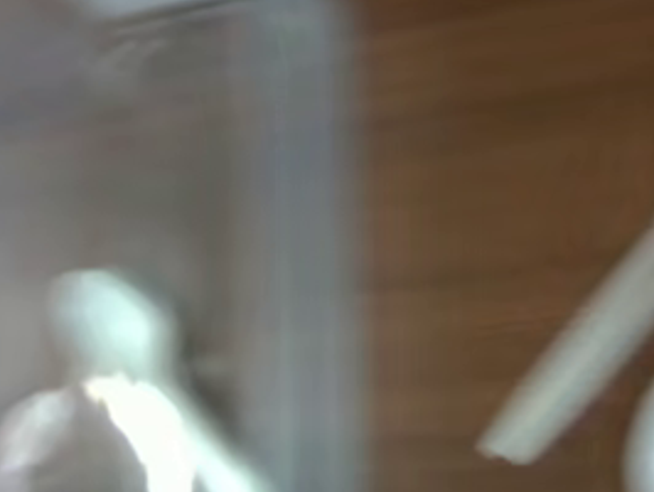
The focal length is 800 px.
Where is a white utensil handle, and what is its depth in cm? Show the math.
Pixel: (613, 323)
Edge pixels: (577, 315), (629, 357)
Size in pixels = √((629 - 577)² + (357 - 315)²) = 67 px
True size ≈ 2.1 cm
Depth = focal length · true size / size in pixels = 800 · 2.1 / 67 = 25.1 cm
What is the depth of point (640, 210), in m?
0.266
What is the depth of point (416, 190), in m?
0.292
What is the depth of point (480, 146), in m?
0.288
